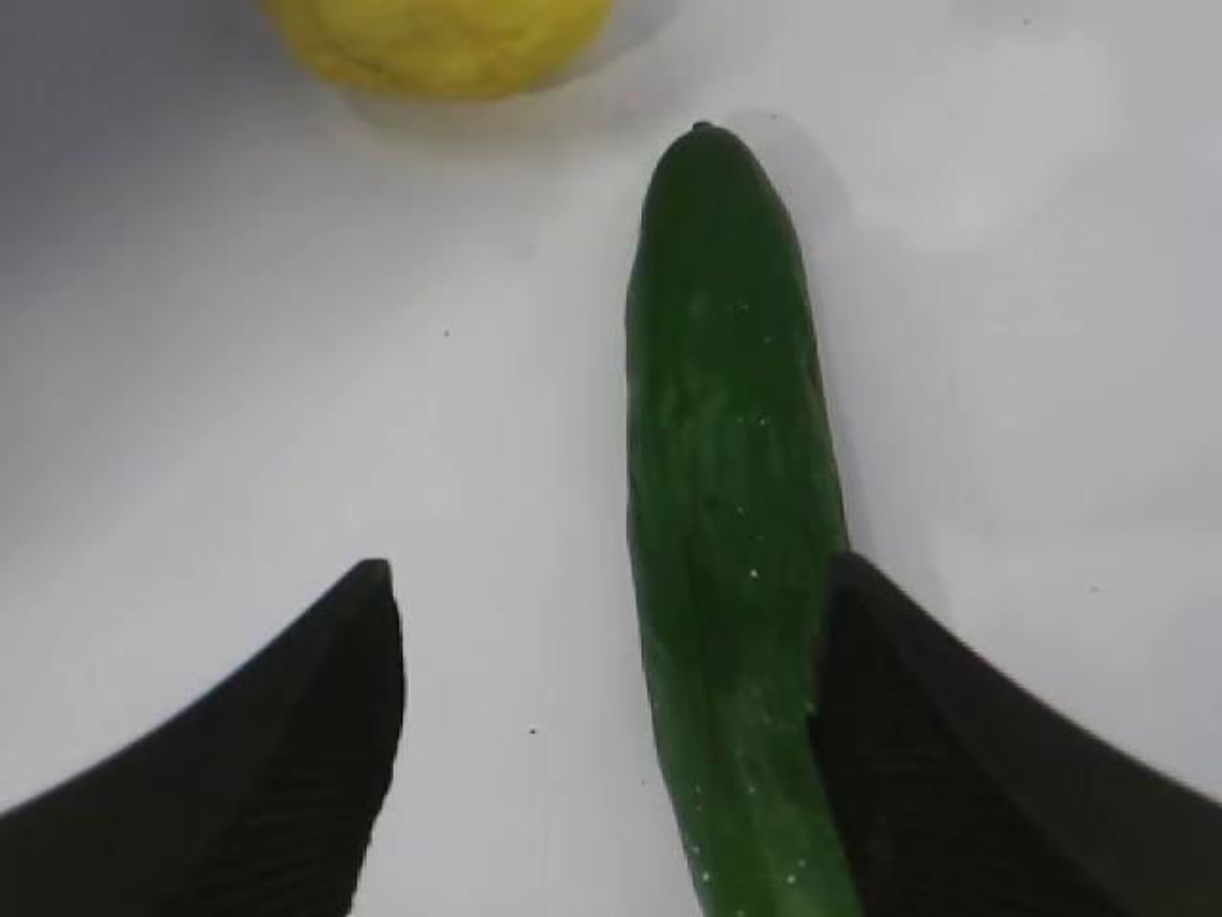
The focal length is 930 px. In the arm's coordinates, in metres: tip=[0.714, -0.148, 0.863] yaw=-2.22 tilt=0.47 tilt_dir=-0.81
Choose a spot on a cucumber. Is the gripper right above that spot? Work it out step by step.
Cucumber: at (736, 514)
Going straight down, the gripper lands at: (566, 553)
Offset right in the picture ~ 0.027 m
Offset up in the picture ~ 0.011 m
Picture right, in the arm's axes = (cos(yaw), sin(yaw)) = (cos(-2.22), sin(-2.22)) = (-0.605, -0.797)
Picture up, in the arm's axes = (-sin(yaw), cos(yaw)) = (0.797, -0.605)
Move = offset right * picture right + offset up * picture up = 0.027 * (-0.605, -0.797) + 0.011 * (0.797, -0.605) = (-0.008, -0.028) m
Target = tip + move = (0.714, -0.148) + (-0.008, -0.028) = (0.706, -0.176) m
Distance to move = sqrt((-0.008)**2 + (-0.028)**2) = 0.029 m
Lined up (within 0.02 m)? 0.029 >= 0.02, so no
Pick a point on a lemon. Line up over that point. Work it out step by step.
Lemon: at (447, 48)
Going straight down, the gripper lands at: (566, 553)
Offset right in the picture ~ -0.024 m
Offset up in the picture ~ 0.097 m
Picture right, in the arm's axes = (cos(yaw), sin(yaw)) = (cos(-2.22), sin(-2.22)) = (-0.605, -0.797)
Picture up, in the arm's axes = (-sin(yaw), cos(yaw)) = (0.797, -0.605)
Move = offset right * picture right + offset up * picture up = -0.024 * (-0.605, -0.797) + 0.097 * (0.797, -0.605) = (0.092, -0.040) m
Target = tip + move = (0.714, -0.148) + (0.092, -0.040) = (0.806, -0.188) m
Distance to move = sqrt(0.092**2 + (-0.040)**2) = 0.100 m
Lined up already (within 0.02 m)? 0.100 >= 0.02, so no
